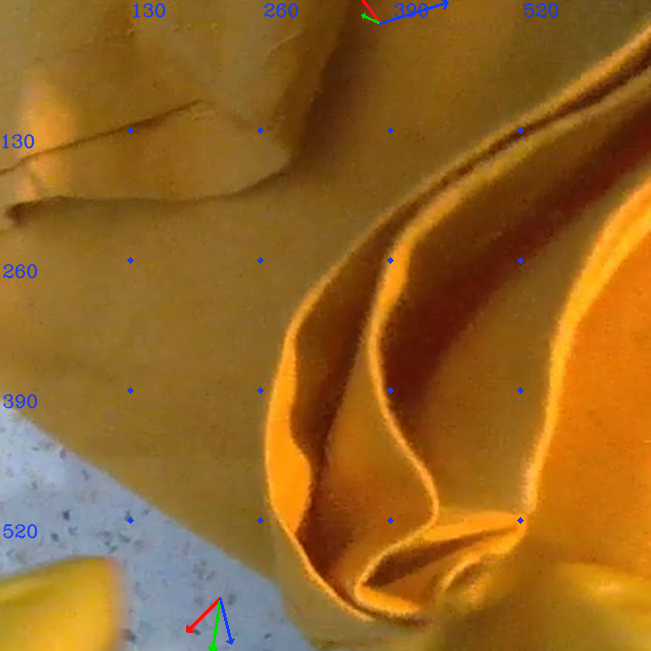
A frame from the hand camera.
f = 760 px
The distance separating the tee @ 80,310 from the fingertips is 8.0 cm.
